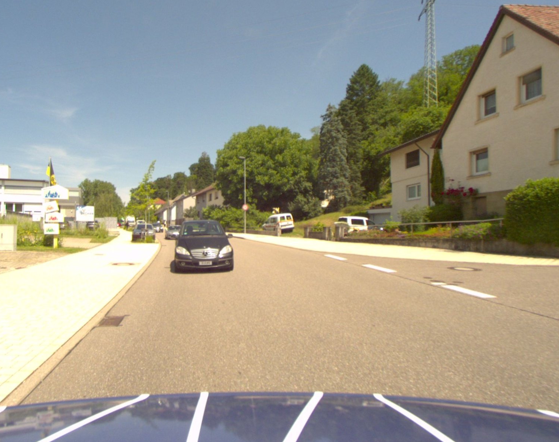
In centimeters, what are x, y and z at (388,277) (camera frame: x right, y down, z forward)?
(273, 152, 996)

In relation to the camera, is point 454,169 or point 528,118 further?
point 454,169

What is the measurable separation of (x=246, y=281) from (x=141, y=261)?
597 cm

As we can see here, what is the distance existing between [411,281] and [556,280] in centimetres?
334

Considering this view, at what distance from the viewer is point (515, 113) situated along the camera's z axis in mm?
18138

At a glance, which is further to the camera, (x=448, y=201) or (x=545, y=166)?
(x=448, y=201)

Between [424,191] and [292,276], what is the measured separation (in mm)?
21448

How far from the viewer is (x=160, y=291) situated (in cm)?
764

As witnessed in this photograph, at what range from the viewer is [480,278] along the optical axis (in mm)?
10037

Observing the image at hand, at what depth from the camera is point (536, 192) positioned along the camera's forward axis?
45.2ft

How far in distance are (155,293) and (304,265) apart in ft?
20.0

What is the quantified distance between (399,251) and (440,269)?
4914 millimetres

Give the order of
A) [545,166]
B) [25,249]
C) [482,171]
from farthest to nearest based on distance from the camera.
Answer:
[482,171] → [545,166] → [25,249]

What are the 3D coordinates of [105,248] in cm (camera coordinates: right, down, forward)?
(-1001, 159, 1753)

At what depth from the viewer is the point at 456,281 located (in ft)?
31.2

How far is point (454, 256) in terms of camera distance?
14583mm

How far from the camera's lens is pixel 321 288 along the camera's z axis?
8.38 m

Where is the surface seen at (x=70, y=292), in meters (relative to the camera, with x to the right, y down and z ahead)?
(-4.64, 1.60, 6.64)

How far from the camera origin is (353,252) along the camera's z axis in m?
16.0

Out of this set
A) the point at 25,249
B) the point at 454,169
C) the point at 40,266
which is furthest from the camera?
the point at 454,169

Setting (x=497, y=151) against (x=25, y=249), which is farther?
(x=497, y=151)

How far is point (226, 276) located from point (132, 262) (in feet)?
16.1

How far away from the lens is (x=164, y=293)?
7433 mm
